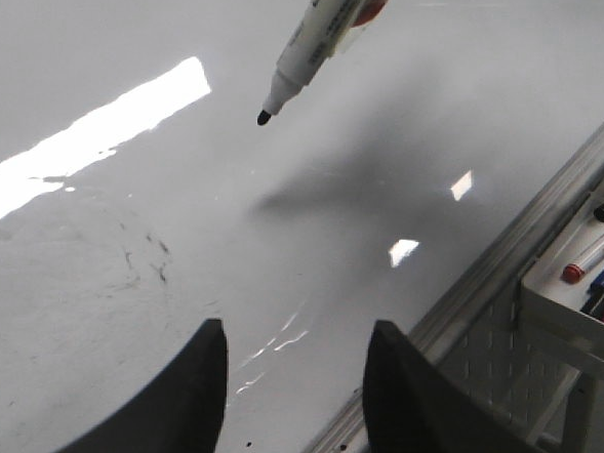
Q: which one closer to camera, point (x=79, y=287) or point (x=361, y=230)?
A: point (x=79, y=287)
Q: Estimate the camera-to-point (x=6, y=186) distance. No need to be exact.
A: 8 in
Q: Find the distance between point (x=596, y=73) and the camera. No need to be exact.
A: 14 in
